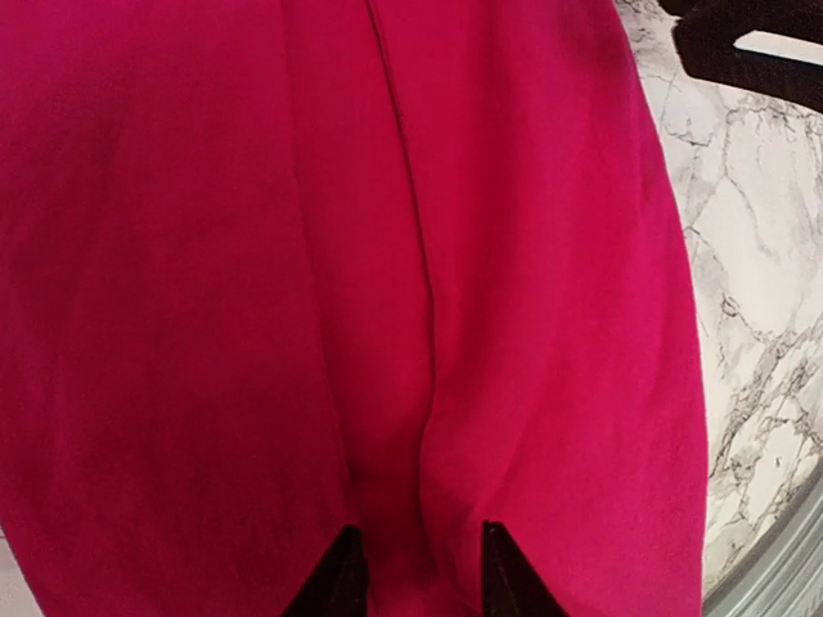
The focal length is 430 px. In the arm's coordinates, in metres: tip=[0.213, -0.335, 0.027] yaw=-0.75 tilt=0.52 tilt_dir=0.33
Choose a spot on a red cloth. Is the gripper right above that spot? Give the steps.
Red cloth: at (343, 264)
Going straight down, the gripper lands at: (410, 519)
Offset right in the image ≈ -0.015 m
Offset up in the image ≈ 0.066 m
Image right, in the arm's axes = (cos(yaw), sin(yaw)) = (cos(-0.75), sin(-0.75)) = (0.732, -0.682)
Image up, in the arm's axes = (-sin(yaw), cos(yaw)) = (0.682, 0.732)
Move = offset right × image right + offset up × image up = -0.015 × (0.732, -0.682) + 0.066 × (0.682, 0.732) = (0.034, 0.059) m
New position = tip + move = (0.213, -0.335) + (0.034, 0.059) = (0.247, -0.276) m
Distance to move = √(0.034² + 0.059²) = 0.068 m
Lined up (within 0.02 m)? 0.068 ≥ 0.02, so no
